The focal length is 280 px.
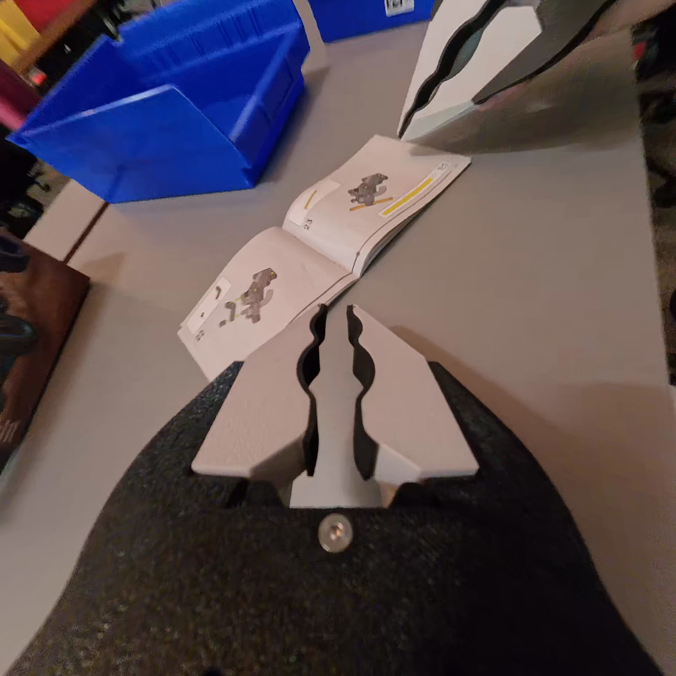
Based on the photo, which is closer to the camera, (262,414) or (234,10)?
(262,414)

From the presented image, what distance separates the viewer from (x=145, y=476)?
2.45 inches

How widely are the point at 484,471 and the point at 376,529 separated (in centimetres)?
3.0

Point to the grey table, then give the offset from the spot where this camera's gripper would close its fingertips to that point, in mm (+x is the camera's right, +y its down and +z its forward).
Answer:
(512,292), offset (107, -13, 21)

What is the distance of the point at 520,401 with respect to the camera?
149 millimetres

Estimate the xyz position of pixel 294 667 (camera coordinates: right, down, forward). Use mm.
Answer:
(-6, 43, 37)

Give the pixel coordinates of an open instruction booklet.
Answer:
[329, 234]

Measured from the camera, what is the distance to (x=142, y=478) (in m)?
0.062

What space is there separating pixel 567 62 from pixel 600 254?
19.5 cm

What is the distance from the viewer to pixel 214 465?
0.212 ft

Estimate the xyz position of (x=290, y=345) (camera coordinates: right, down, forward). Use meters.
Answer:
(-0.017, 0.003, 0.104)

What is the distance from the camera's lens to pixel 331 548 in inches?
1.96

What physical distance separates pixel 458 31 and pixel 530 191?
107mm

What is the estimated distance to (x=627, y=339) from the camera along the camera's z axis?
0.475 ft

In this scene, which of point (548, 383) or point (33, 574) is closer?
point (548, 383)

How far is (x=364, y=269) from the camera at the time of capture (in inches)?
8.55

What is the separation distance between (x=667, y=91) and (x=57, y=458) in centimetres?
176.0

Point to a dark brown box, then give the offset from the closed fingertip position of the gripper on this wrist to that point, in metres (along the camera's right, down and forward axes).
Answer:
(33, 329), offset (-0.298, 0.006, 0.124)

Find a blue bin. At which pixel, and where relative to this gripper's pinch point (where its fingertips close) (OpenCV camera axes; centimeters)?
(164, 120), offset (-15.2, -17.7, 9.7)

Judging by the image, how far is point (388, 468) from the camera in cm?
6.9
